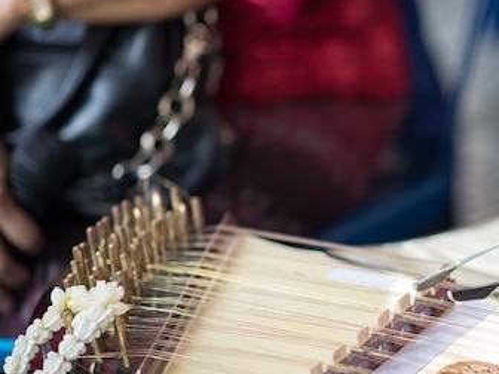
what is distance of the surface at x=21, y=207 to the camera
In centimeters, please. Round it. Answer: 156
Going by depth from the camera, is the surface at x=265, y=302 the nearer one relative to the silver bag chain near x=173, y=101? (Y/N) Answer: Y.
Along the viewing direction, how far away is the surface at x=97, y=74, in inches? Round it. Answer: 63
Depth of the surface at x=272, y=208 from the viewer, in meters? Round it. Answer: 1.68
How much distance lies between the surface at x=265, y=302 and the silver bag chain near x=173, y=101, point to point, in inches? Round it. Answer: 17
